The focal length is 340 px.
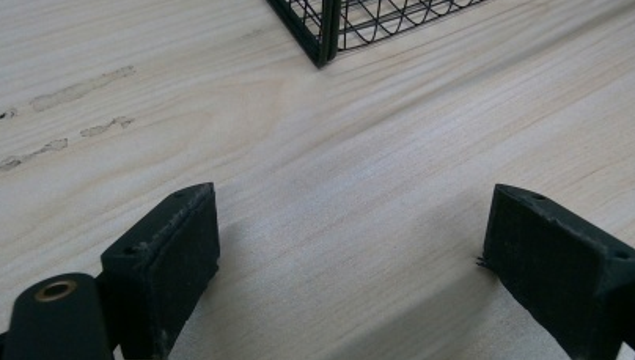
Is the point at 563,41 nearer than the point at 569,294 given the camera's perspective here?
No

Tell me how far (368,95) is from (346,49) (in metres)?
0.039

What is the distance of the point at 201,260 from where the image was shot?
9.5cm

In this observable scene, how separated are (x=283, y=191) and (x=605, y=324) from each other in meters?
0.122

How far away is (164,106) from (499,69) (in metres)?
0.197

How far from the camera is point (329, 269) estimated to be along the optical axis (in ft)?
0.474

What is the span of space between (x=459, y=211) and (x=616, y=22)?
196mm

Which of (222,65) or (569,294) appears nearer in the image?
(569,294)

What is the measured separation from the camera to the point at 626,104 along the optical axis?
193 mm

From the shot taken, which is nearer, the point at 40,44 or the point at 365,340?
the point at 365,340

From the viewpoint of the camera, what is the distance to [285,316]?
0.443 ft

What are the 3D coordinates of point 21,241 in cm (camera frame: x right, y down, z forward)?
(-12.7, 2.6, 14.8)

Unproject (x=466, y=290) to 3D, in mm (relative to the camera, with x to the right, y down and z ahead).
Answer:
(62, 46, 141)

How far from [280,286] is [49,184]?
120 mm

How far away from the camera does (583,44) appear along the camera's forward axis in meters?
0.217

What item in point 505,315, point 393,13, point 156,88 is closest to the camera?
point 505,315

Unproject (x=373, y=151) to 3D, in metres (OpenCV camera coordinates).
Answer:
(0.029, -0.014, 0.174)

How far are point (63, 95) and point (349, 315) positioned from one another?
19.1 cm

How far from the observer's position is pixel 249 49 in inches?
8.23

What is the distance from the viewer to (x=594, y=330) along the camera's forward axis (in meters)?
0.072

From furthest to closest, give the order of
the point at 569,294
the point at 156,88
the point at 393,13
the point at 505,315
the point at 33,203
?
1. the point at 393,13
2. the point at 156,88
3. the point at 33,203
4. the point at 505,315
5. the point at 569,294

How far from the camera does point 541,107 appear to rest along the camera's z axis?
191 millimetres

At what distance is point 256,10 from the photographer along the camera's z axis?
0.746ft
